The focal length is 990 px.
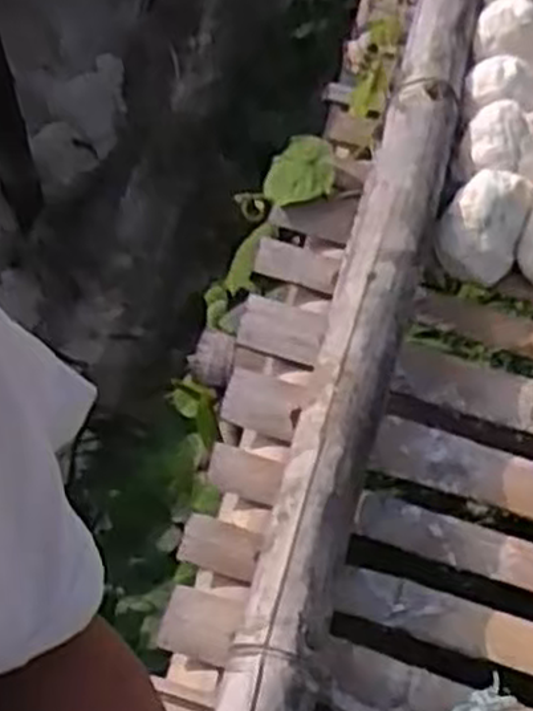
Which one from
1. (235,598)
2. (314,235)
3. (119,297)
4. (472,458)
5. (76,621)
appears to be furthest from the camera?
(119,297)

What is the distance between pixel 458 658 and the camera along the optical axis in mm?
698

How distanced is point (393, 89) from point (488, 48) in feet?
0.329

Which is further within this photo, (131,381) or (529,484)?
(131,381)

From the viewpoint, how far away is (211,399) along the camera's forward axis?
0.962m

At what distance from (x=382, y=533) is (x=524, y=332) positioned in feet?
0.746

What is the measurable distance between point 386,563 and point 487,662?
0.330 feet

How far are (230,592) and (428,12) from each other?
0.548m

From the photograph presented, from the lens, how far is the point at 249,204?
0.910m

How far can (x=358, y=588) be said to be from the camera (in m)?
0.713

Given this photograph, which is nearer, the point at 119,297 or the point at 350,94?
the point at 350,94

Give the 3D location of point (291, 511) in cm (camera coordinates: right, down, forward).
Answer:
(1.6, 10.3, 64.8)

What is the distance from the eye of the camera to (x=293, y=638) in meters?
0.599

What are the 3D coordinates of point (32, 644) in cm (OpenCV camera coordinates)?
(-9.0, 11.1, 36.9)

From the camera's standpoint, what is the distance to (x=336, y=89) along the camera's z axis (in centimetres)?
97.2

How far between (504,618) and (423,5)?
0.550 m

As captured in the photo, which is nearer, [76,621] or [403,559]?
[76,621]

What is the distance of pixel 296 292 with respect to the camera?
2.824ft

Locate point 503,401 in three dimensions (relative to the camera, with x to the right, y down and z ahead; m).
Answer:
(0.192, 0.038, 0.809)

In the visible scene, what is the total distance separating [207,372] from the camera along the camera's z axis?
950 millimetres

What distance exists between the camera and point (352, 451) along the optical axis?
0.674 metres

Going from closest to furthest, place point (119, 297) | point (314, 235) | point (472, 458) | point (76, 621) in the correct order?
point (76, 621) < point (472, 458) < point (314, 235) < point (119, 297)

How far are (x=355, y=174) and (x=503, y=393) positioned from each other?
0.821 feet
